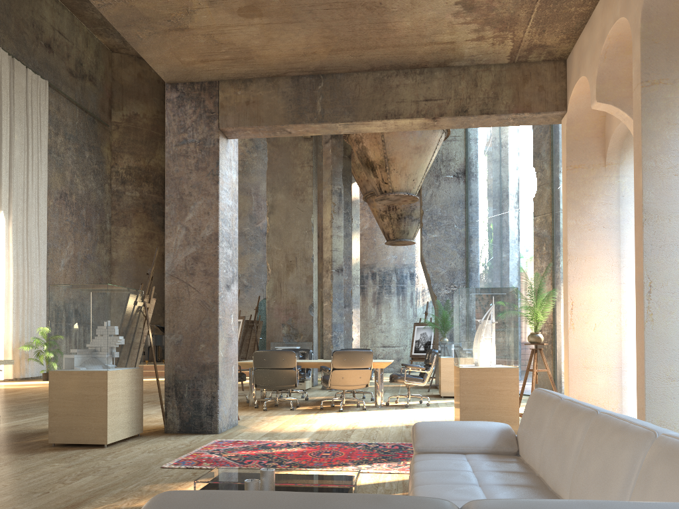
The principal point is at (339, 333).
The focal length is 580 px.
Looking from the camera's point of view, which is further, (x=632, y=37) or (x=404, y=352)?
(x=404, y=352)

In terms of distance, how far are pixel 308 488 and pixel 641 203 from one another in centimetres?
299

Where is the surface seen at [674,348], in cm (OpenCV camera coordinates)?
(228, 11, 398)

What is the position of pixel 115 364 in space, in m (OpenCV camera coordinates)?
(-20.84, 2.88, 54.25)

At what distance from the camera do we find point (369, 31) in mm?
5371

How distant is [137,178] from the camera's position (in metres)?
21.4

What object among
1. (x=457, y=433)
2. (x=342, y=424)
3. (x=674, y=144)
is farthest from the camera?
(x=342, y=424)

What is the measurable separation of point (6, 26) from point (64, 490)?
16492 millimetres

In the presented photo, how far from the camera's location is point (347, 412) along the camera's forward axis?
27.0 ft

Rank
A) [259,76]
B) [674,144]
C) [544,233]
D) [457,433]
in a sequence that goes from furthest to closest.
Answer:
[544,233] > [259,76] > [674,144] > [457,433]

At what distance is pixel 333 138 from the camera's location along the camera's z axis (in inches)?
487

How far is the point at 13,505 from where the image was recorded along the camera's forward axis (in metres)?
3.52

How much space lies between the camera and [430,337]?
50.1 feet

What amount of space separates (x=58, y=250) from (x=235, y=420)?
537 inches

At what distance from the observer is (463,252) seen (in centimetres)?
1236

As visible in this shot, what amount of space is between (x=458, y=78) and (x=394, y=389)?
7.45 meters

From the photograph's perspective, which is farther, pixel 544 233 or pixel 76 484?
pixel 544 233

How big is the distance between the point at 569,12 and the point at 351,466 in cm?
432

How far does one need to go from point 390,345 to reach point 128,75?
13752mm

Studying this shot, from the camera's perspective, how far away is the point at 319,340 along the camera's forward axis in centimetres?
2083

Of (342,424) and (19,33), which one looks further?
(19,33)

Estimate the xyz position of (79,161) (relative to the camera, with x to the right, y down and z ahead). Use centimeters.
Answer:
(-847, -559, 1895)

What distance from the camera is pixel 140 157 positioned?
2152cm
